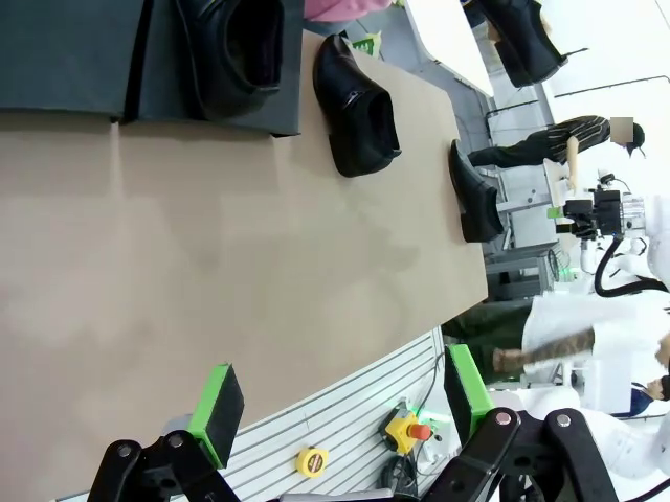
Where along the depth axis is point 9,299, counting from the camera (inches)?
10.3 inches.
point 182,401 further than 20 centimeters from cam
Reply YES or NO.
YES.
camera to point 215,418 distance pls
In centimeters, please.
11.2 centimeters.
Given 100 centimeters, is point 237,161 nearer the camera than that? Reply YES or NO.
YES.
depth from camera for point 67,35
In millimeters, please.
245 millimeters.
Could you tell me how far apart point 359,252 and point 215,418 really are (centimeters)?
52.4 centimeters.
